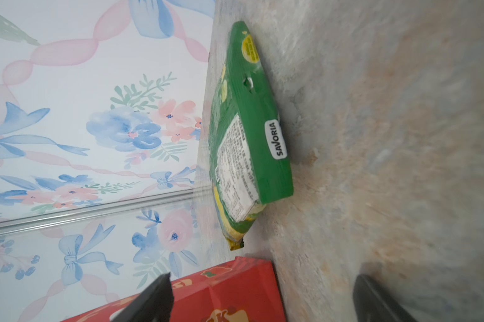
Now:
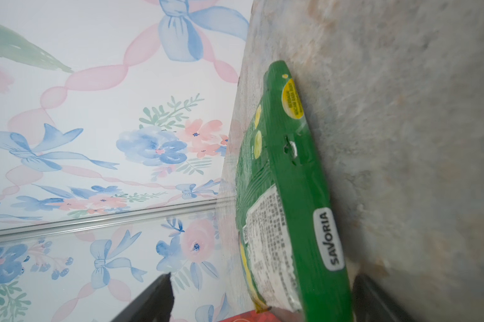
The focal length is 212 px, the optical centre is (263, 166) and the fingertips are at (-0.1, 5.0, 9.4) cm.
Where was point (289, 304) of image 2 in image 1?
[250, 199]
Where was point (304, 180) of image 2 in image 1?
[258, 103]
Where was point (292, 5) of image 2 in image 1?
out of view
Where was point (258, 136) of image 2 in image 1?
[224, 85]
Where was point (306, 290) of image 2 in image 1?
[260, 176]
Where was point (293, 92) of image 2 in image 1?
[251, 44]
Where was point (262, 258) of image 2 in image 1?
[229, 176]
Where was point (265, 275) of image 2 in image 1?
[232, 189]
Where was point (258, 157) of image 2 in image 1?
[224, 100]
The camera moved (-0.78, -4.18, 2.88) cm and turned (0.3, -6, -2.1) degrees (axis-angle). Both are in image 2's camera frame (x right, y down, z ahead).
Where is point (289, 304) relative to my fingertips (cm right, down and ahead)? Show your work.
In image 1: (250, 199)
Lens distortion: small
Without the rotation = (250, 199) rotated by (-0.3, 6, 2.1) degrees = (271, 200)
Shift in y = 200 - 304 = -104 px
Pixels from centre = 200 - 166 = 34 px
Depth = (focal length * move down - pixels from centre * move ahead) / shift = (212 * (-4.18) - 34 * 2.88) / (-104) = (-886.16 - 97.92) / (-104) = -984.08 / (-104) = 9.5 cm
Right of the camera: about 1.2 cm
Down from the camera: about 5.8 cm
Offset = (right, down, depth) - fingertips = (1.2, 5.8, 9.5) - (-0.1, 5.0, 9.4) = (1.3, 0.8, 0.1) cm
Is that point where the fingertips would close? yes
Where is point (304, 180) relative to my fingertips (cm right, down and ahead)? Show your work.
In image 1: (258, 103)
Lens distortion: small
Without the rotation = (258, 103) rotated by (-0.3, 6, 2.1) degrees = (283, 104)
Shift in y = 104 - 180 = -76 px
Pixels from centre = 104 - 166 = -62 px
Depth = (focal length * move down - pixels from centre * move ahead) / shift = (212 * (-4.18) - (-62) * 2.88) / (-76) = (-886.16 - (-178.56)) / (-76) = -707.6 / (-76) = 9.3 cm
Right of the camera = (x - centre x) * depth / focal length = (304 - 263) * 9.3 / 212 = 1.8 cm
Down from the camera = (y - centre y) * depth / focal length = (180 - 166) * 9.3 / 212 = 0.6 cm
Offset = (right, down, depth) - fingertips = (1.8, 0.6, 9.3) - (-0.1, 5.0, 9.4) = (1.9, -4.4, -0.1) cm
Is that point where the fingertips would close? no
